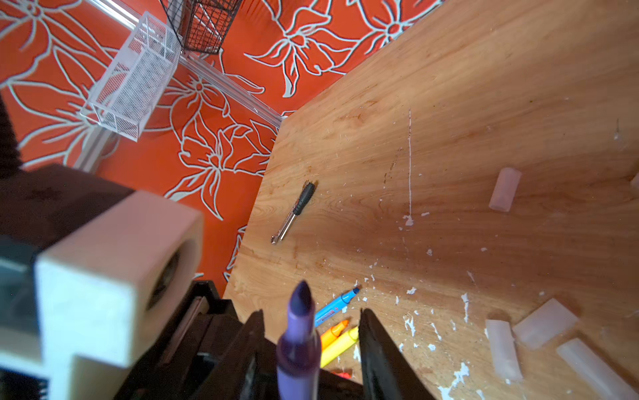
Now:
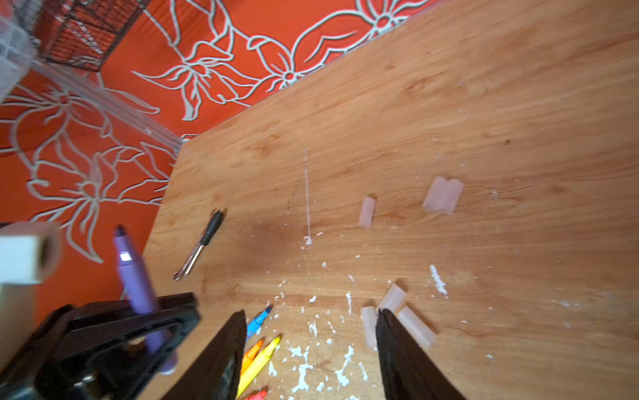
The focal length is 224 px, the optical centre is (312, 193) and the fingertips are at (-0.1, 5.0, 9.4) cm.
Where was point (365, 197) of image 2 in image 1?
[504, 169]
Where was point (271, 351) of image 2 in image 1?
[357, 334]
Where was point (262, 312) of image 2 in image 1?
[349, 291]
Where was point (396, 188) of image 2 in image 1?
[566, 155]
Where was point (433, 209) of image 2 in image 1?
out of view
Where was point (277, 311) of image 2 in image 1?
[366, 294]
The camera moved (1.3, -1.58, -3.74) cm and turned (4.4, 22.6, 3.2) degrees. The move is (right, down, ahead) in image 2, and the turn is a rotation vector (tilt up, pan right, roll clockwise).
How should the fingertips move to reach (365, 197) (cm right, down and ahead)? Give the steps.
Match in image 1: (504, 169)
Lens distortion: small
Corrected for the turn = (504, 169) rotated by (-4.4, -22.6, -3.2) degrees = (383, 183)
Disparity in x = 383 - 365 = 18 px
Pixels from centre = 383 - 312 = 71 px
Depth = (focal length * move right - pixels from centre * move ahead) / disparity = (224 * 1.3 - 71 * (-3.74)) / 18 = (291.2 - (-265.54)) / 18 = 556.74 / 18 = 30.9 cm
Right of the camera = (x - centre x) * depth / focal length = (365 - 312) * 30.9 / 224 = 7.3 cm
Down from the camera = (y - centre y) * depth / focal length = (197 - 193) * 30.9 / 224 = 0.6 cm
From the fingertips = (right, down, depth) - fingertips = (7.3, 0.6, 30.9) - (-0.1, 5.0, 9.4) = (7.4, -4.4, 21.5) cm
Would closing now pinch that exact spot? no
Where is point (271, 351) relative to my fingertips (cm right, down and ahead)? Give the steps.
Match in image 1: (357, 334)
Lens distortion: small
Corrected for the turn = (357, 334) rotated by (-4.4, -22.6, -3.2) degrees = (276, 358)
Disparity in y = 358 - 351 = 7 px, too small to triangulate
Depth by eye: about 30.0 cm
Right of the camera: about -5.4 cm
Down from the camera: about 19.8 cm
From the fingertips = (right, down, depth) - fingertips = (-5.4, 19.8, 30.0) - (-0.1, 5.0, 9.4) = (-5.3, 14.8, 20.6) cm
Would closing now pinch that exact spot? no
